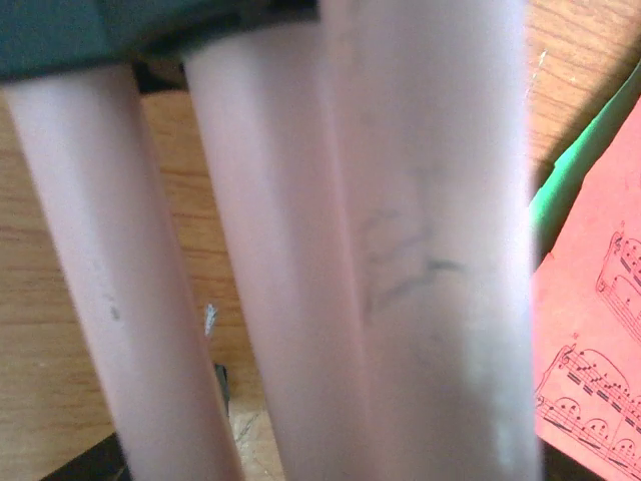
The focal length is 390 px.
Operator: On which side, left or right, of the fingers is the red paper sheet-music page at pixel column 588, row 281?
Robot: right
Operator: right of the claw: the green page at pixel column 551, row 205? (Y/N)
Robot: Y.
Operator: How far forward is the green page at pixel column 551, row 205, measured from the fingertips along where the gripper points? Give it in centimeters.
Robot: 5.2
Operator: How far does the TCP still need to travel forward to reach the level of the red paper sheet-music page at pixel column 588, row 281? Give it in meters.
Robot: 0.050
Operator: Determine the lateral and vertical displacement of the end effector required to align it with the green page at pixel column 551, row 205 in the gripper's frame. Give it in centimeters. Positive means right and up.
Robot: 7.6, 2.8
